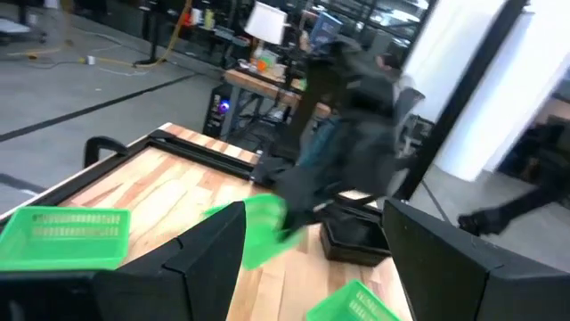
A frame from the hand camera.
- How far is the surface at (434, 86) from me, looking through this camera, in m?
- ~4.24 m
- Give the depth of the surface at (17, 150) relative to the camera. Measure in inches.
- ~74 in
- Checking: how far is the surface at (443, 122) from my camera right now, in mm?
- ~771 mm
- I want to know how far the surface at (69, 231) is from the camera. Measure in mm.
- ~473 mm
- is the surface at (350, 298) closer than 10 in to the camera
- no
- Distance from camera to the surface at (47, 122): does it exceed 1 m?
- yes
